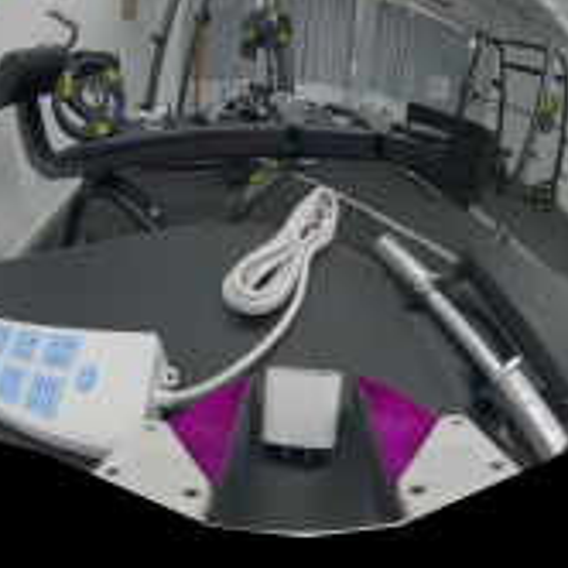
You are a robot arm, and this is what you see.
Input: Tell me the distance between the metal bar at <463, 323> and the dark table at <128, 278>. In centimetres, please.
Output: 39.2 centimetres.
Input: The spot at <292, 470> and the metal bar at <463, 323>: which of them is farther from the lens?
Output: The metal bar at <463, 323>.
Input: At what distance from the camera does the dark table at <128, 278> appear in centimetres?
Output: 28.5 centimetres.
Input: dist the spot at <234, 66> to the spot at <292, 470> in centimetres?
Output: 440.8 centimetres.
Input: dist the spot at <456, 59> to the spot at <94, 456> in centimetres?
Output: 586.3 centimetres.
Input: Which one's nearer, the spot at <350, 11> or the spot at <456, 59>?
Output: The spot at <350, 11>.
